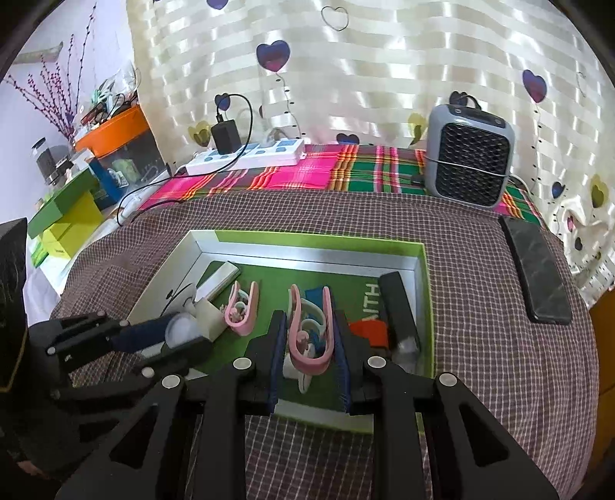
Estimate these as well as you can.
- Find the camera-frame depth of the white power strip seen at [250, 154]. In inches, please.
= 15.8
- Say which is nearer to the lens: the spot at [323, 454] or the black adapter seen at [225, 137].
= spot at [323, 454]
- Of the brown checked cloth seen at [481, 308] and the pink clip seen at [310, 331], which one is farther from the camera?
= brown checked cloth
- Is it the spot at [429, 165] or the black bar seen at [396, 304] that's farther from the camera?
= spot at [429, 165]
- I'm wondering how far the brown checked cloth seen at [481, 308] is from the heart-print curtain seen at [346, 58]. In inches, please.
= 16.3
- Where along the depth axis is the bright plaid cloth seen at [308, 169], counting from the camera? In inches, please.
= 14.7
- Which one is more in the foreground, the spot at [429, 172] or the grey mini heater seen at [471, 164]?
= grey mini heater seen at [471, 164]
